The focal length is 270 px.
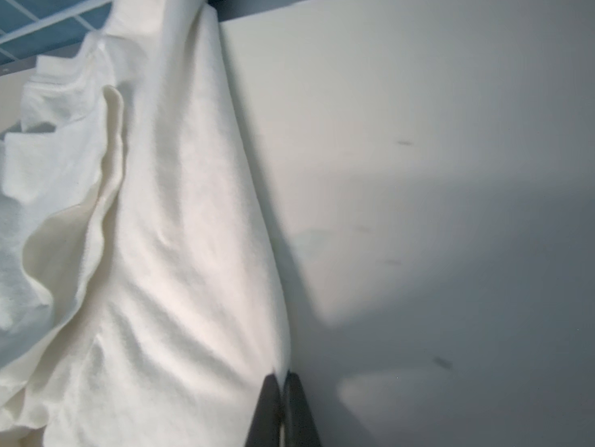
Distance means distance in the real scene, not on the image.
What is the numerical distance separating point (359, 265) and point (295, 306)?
0.091ft

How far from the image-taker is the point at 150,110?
0.456ft

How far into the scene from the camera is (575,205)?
8.1 centimetres

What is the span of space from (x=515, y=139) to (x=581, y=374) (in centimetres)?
6.2

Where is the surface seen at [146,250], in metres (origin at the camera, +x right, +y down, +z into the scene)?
(-0.072, 0.012, 0.125)

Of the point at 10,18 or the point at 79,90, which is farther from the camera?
the point at 10,18

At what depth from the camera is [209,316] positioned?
0.111 meters

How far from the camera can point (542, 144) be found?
0.087 metres

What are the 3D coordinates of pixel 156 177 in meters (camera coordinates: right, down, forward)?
(-0.070, -0.021, 0.130)

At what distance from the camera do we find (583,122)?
0.278ft

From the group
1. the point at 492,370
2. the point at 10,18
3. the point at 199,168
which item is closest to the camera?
the point at 492,370

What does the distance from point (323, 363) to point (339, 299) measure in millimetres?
21

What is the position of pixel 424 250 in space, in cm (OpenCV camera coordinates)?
(4.1, 0.8, 9.2)

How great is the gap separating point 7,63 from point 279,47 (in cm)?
47.0

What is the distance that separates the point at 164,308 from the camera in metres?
0.116

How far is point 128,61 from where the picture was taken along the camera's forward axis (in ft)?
0.593

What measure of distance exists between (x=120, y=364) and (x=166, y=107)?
0.119 m

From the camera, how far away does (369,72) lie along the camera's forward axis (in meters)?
0.114

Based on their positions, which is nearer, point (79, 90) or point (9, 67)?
point (79, 90)

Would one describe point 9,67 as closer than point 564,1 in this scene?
No

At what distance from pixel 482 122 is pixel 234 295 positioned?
0.347ft

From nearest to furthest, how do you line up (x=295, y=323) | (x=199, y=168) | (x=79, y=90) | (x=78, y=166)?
(x=295, y=323) < (x=199, y=168) < (x=78, y=166) < (x=79, y=90)

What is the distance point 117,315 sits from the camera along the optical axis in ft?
0.405
